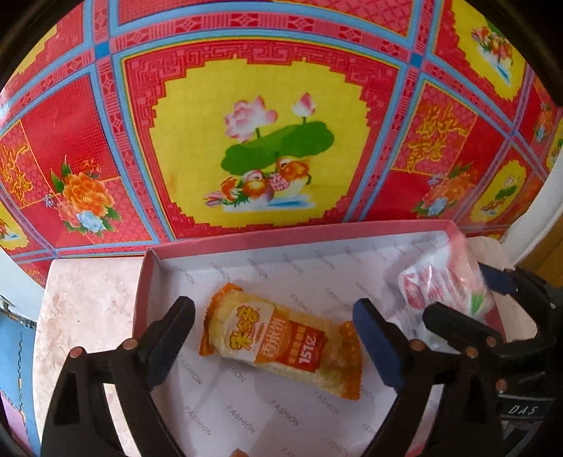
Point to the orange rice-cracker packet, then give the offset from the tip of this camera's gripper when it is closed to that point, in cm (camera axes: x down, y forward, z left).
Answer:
[282, 346], offset (2.2, -2.6, -0.5)

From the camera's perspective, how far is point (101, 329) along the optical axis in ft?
0.374

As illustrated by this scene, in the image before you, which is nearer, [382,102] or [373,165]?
[382,102]

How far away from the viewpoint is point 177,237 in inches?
5.86

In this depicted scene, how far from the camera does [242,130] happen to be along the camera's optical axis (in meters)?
0.092

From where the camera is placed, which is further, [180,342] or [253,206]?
[253,206]

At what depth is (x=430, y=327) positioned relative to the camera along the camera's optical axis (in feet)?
0.303

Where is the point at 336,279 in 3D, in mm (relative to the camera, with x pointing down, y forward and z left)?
(30, 155, -48)

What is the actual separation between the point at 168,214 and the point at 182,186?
1.07 inches

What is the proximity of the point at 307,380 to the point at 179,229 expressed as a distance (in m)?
0.127

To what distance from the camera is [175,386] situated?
0.328ft

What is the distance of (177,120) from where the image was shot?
0.082 metres

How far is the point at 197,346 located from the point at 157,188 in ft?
0.327

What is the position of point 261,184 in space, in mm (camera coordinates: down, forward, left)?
(-32, 122, 7)

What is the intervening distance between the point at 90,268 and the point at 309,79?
21.5cm

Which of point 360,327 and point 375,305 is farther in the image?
point 375,305

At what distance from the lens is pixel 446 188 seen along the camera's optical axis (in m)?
0.138

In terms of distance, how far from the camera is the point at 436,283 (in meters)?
0.118
